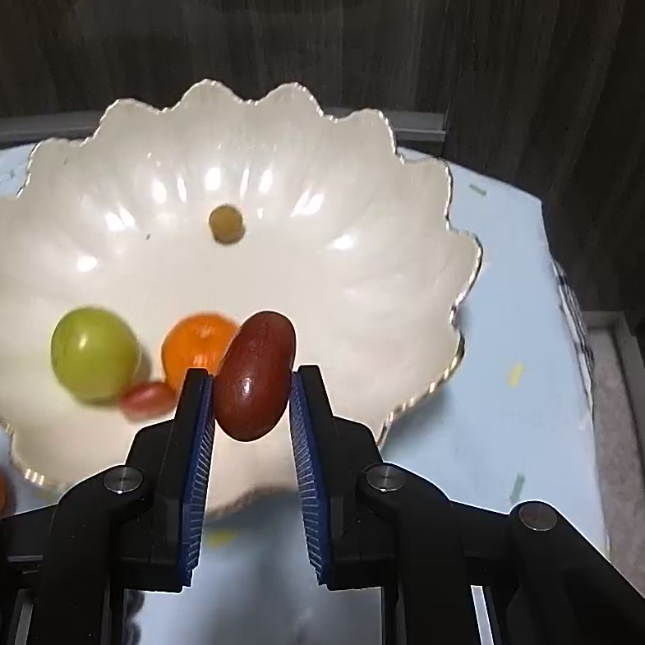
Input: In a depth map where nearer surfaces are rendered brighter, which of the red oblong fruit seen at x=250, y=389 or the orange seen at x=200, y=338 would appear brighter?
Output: the red oblong fruit
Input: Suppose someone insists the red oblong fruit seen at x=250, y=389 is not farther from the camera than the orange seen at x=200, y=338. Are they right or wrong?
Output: right
